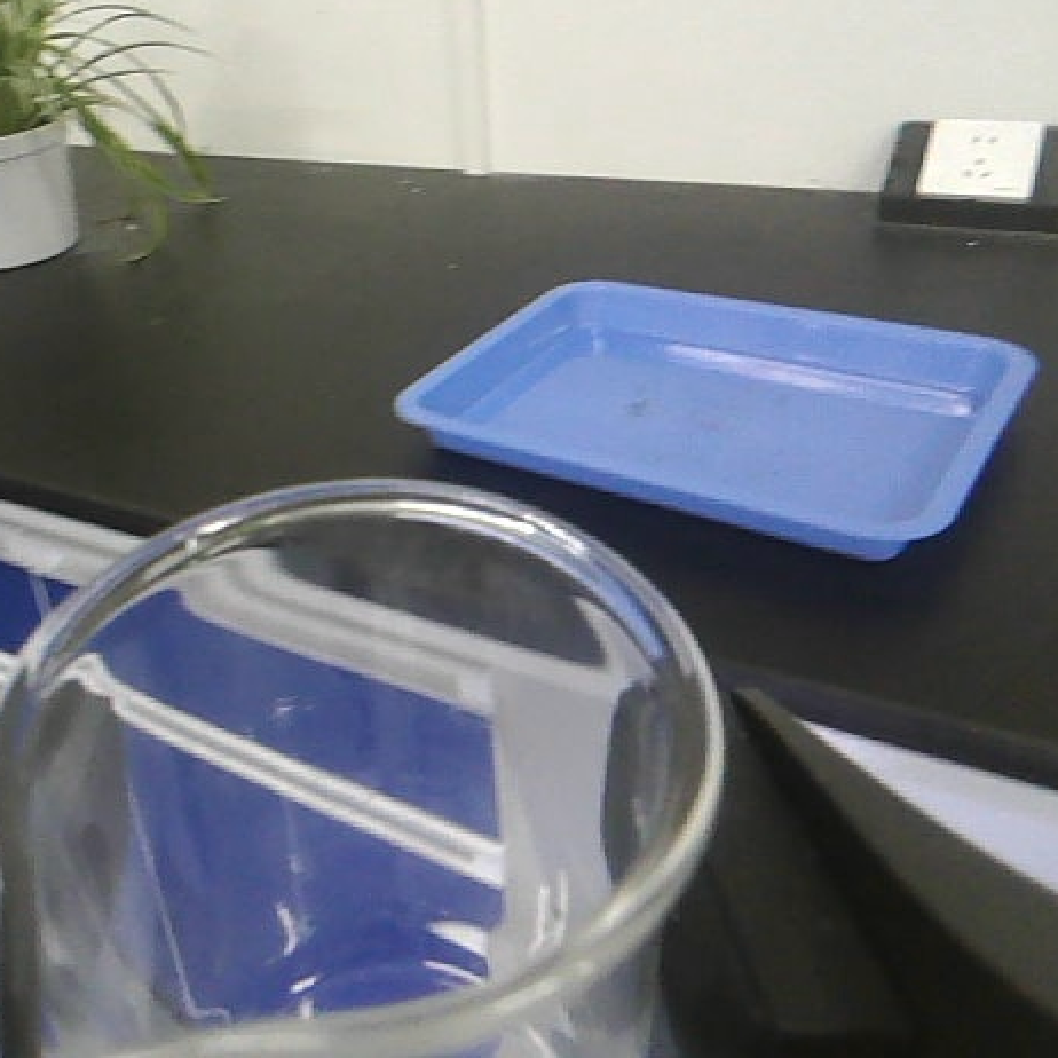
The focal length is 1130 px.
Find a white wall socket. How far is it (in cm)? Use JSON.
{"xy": [978, 159], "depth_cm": 100.4}
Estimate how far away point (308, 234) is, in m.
1.16
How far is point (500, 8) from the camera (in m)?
1.21
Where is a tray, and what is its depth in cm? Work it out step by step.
Location: (841, 433)
Edges: (431, 370), (986, 457)
Size in pixels = √((986 − 431)² + (457 − 370)²) = 562 px
Actual size ≈ 33.3 cm
Distance from the camera = focal length × actual size / size in pixels = 1130 × 33.3 / 562 = 67.0 cm
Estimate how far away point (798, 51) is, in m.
1.08
